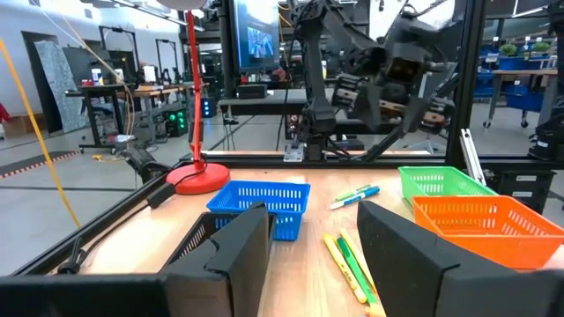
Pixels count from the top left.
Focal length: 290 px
Prompt: Looking at the image, is the blue tray at (285, 196) situated on the gripper's left or right? Format: JSON
Response: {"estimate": "left"}

Prompt: How much more must the gripper move forward for its fingers to be level with the blue tray at (285, 196), in cm? Format: JSON
Response: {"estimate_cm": 37.2}

